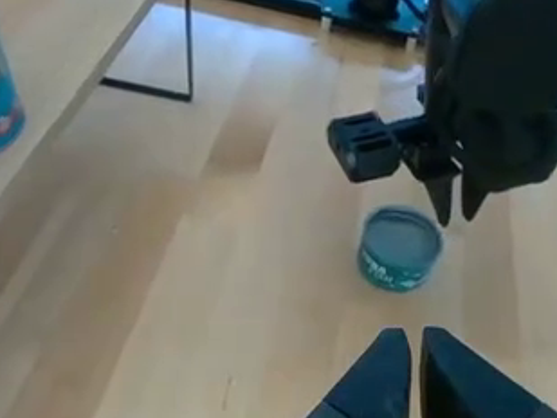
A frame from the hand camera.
The estimated depth of the point at (253, 298) from the camera is 44 cm.
The distance from the camera to the point at (246, 94) is 61 cm.
The point at (210, 11) and the point at (47, 253) sit about 39 cm from each other.
The depth at the point at (503, 263) is 48 cm.
